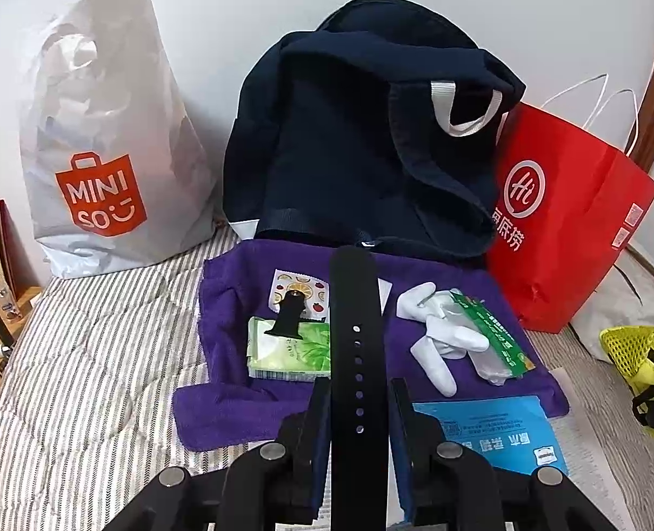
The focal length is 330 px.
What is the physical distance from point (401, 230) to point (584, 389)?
13.47 inches

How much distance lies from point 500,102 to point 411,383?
12.77 inches

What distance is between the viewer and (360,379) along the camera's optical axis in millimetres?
111

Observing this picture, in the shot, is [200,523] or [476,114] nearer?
[200,523]

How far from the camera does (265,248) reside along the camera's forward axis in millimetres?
375

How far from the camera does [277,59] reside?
327 mm

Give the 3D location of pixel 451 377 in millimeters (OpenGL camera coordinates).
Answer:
(118, -106, -289)

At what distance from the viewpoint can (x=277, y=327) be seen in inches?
11.26

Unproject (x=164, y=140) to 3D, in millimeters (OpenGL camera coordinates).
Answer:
(-159, 124, -278)

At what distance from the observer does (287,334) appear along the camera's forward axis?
0.915 ft

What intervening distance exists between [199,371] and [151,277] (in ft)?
0.491

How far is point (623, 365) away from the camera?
132 mm

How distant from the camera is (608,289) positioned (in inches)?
14.57

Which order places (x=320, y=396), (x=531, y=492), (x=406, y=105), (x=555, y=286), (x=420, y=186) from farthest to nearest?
(x=420, y=186)
(x=555, y=286)
(x=406, y=105)
(x=320, y=396)
(x=531, y=492)

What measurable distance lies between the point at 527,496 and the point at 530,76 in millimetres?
592

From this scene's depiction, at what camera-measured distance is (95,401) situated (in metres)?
0.223

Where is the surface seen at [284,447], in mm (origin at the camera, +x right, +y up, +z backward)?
(-12, -47, -77)

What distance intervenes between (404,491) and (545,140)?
453 mm

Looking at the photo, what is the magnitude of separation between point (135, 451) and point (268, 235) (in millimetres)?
264

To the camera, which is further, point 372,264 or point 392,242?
point 392,242

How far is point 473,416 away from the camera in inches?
8.33

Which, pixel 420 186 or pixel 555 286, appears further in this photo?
pixel 420 186

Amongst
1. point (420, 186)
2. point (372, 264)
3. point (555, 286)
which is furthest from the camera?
point (420, 186)
